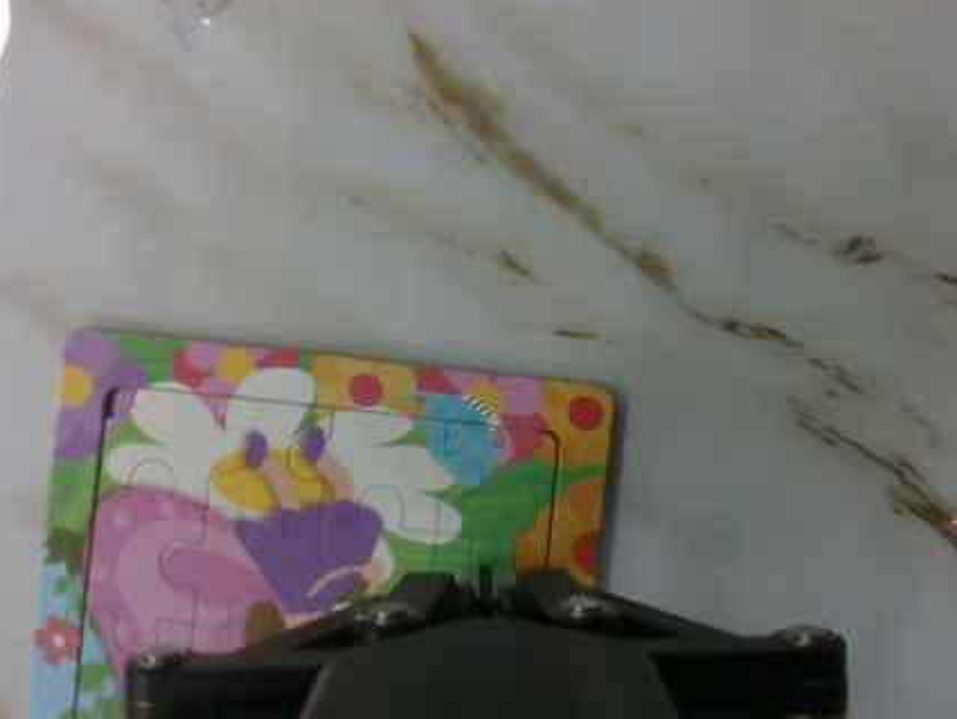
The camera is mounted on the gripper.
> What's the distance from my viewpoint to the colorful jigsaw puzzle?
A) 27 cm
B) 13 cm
A)
